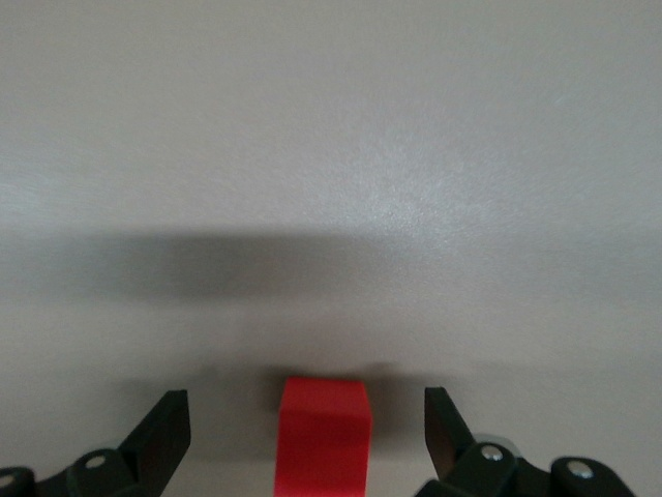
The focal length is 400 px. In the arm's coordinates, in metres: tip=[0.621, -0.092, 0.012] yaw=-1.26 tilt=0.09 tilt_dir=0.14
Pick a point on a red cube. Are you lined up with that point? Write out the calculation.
Red cube: pixel (323, 434)
Where the gripper would land: (307, 396)
Gap right in the picture ≈ 0.006 m
Gap up in the picture ≈ -0.006 m
Picture right, in the arm's axes = (cos(yaw), sin(yaw)) = (cos(-1.26), sin(-1.26)) = (0.306, -0.952)
Picture up, in the arm's axes = (-sin(yaw), cos(yaw)) = (0.952, 0.306)
Move = gap right × picture right + gap up × picture up = 0.006 × (0.306, -0.952) + (-0.006) × (0.952, 0.306) = (-0.004, -0.008) m
Target = tip + move = (0.621, -0.092) + (-0.004, -0.008) = (0.617, -0.100) m
Length of the move = √((-0.004)² + (-0.008)²) = 0.009 m
Lined up (within 0.02 m)? 0.009 < 0.02, so yes
